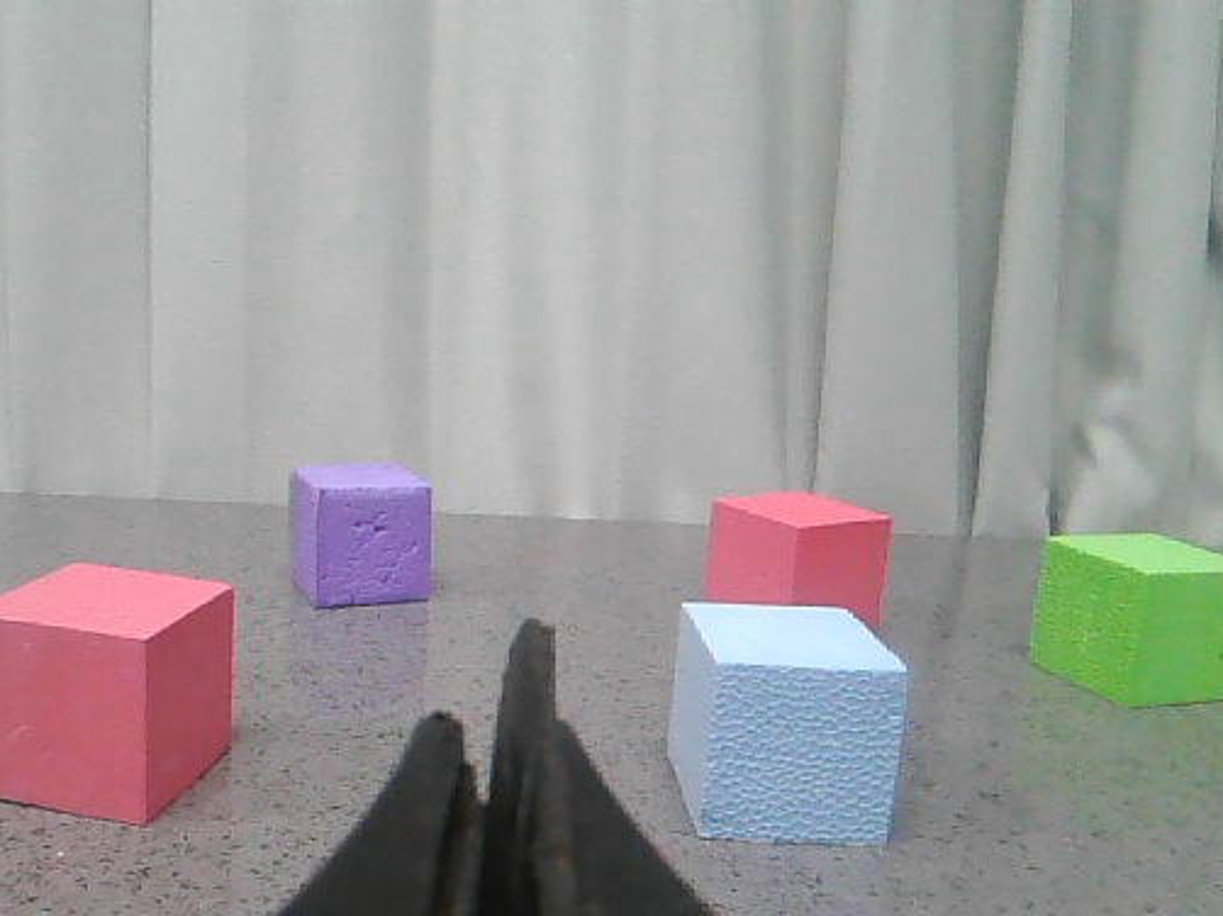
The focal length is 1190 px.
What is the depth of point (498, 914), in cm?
10.4
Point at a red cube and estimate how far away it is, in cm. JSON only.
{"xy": [103, 690], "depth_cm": 36.1}
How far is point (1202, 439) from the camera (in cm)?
81.2
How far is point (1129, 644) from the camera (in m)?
0.505
